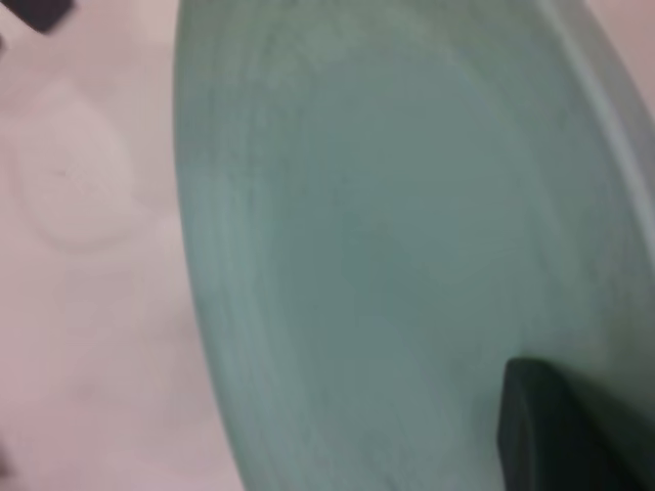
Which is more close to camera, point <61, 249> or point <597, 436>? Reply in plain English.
Point <597, 436>, by the look of it.
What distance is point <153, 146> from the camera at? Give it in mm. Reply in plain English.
Approximately 470 mm.
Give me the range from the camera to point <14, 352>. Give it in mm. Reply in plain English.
Roughly 439 mm from the viewpoint.
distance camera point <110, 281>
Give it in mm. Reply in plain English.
Estimated at 441 mm.
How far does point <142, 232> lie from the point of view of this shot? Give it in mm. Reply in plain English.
Its depth is about 448 mm.
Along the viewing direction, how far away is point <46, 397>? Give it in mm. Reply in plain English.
About 422 mm.
